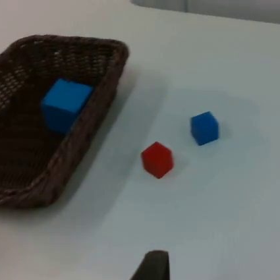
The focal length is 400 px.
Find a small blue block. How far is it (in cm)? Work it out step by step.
Location: (203, 126)
Edges: (199, 114), (209, 142)
Size in the image = √((209 − 199)² + (142 − 114)²) = 30 px
True size ≈ 3.8 cm
Depth = focal length × true size ÷ size in the image = 400 × 3.8 ÷ 30 = 50.7 cm
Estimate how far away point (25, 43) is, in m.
0.61
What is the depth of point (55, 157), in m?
0.44
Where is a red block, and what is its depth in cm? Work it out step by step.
Location: (156, 159)
Edges: (146, 148), (168, 171)
Size in the image = √((168 − 146)² + (171 − 148)²) = 32 px
True size ≈ 3.9 cm
Depth = focal length × true size ÷ size in the image = 400 × 3.9 ÷ 32 = 48.8 cm
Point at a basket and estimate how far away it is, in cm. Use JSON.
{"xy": [97, 108], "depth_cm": 51.9}
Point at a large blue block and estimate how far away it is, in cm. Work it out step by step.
Location: (65, 102)
Edges: (49, 127), (75, 82)
Size in the image = √((75 − 49)² + (127 − 82)²) = 52 px
True size ≈ 7.0 cm
Depth = focal length × true size ÷ size in the image = 400 × 7.0 ÷ 52 = 53.8 cm
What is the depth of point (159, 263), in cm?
10.5
